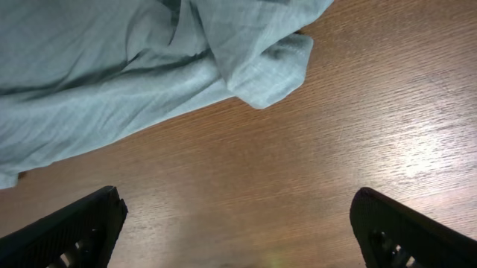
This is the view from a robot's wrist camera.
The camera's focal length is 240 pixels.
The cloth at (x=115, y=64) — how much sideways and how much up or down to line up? 11.7 cm to the left, 3.6 cm up
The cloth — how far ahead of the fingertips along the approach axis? 16.4 cm
